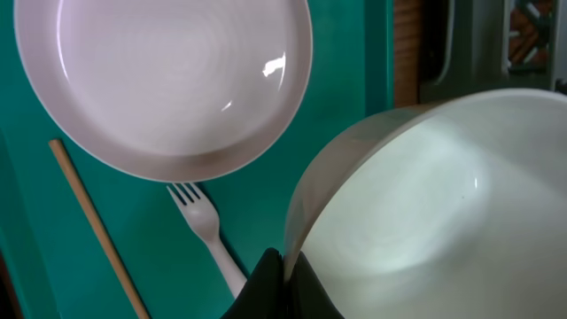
Question: I want to know how far the spot at (259, 274) is from the camera. [millimetres] Tell me briefly.
Answer: It's roughly 73mm from the lens.

Question: Estimate how far from the lens the spot at (251, 257) is. [millimetres] Tell me briefly.
Answer: Somewhere near 249mm.

Question: Can you tell how far the spot at (344, 195) is from the camera? [millimetres] Tell me briefly.
Answer: I'd estimate 118mm.

Question: depth of the spot at (420, 131)
[millimetres] Tell me briefly.
Answer: The depth is 111mm.

Question: Give me the depth of the spot at (216, 271). [millimetres] Tell me briefly.
Answer: Around 249mm.

Question: please estimate depth for the spot at (351, 257)
[millimetres] Tell me briefly.
Answer: Depth: 129mm.

Question: Please report the distance between the lens and the spot at (400, 283). [millimetres] Tell me briefly.
Answer: It's about 135mm away.

Question: Estimate the real-world distance between the spot at (216, 271) and the spot at (400, 283). [millimetres] Tell me briefly.
Answer: Roughly 165mm in a straight line.

